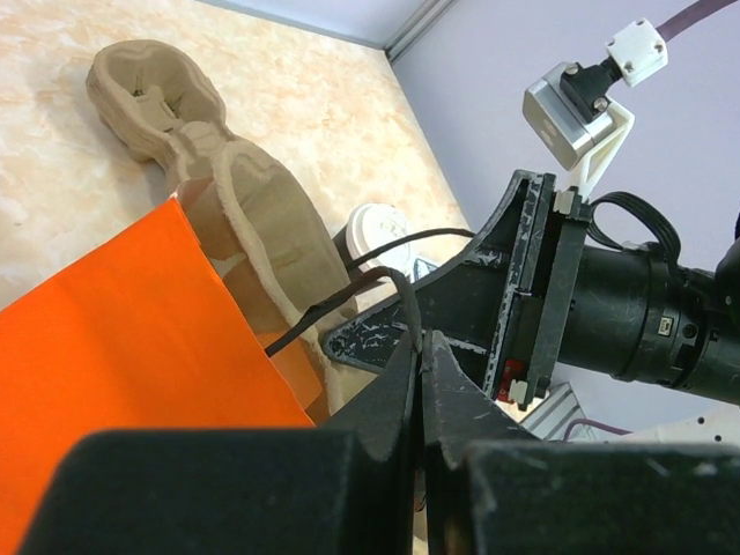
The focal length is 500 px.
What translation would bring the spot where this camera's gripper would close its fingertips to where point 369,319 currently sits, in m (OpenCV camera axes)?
(-0.016, 0.000, 0.080)

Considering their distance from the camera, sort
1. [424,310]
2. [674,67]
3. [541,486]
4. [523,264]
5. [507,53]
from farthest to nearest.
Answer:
[507,53] → [674,67] → [424,310] → [523,264] → [541,486]

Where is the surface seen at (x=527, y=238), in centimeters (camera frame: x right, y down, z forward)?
(6.4, -1.6, 19.6)

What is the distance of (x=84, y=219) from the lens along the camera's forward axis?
475 millimetres

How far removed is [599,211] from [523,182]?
0.68 meters

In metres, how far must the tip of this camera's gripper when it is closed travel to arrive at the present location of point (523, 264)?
0.07

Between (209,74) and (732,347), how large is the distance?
2.097 ft

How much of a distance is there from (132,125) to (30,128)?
0.09 m

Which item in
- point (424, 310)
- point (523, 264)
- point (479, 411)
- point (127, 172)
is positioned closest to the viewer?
point (479, 411)

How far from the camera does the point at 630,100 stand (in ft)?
2.39

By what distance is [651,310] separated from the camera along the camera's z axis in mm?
195

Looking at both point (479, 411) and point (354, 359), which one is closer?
point (479, 411)

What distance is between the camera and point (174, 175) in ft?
1.56

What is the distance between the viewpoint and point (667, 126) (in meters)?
0.70

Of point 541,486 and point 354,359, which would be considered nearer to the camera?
point 541,486

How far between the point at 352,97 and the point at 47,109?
0.45 m

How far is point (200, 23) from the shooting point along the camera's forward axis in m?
0.67

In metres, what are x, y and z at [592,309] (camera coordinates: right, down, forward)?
(0.093, 0.013, 0.201)

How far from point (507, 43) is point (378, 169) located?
1.098ft

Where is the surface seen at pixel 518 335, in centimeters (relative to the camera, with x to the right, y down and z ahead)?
(6.2, 2.4, 20.4)

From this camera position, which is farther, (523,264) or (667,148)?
(667,148)

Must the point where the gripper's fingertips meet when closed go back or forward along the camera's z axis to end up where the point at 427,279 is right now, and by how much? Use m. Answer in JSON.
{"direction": "forward", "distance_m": 0.070}

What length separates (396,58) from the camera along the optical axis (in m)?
1.01

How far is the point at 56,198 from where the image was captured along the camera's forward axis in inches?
18.40

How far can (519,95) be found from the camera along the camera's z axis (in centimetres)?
85.1

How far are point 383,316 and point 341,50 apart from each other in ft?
2.49

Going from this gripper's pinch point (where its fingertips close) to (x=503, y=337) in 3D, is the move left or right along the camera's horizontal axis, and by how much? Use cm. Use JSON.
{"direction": "right", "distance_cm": 3.9}
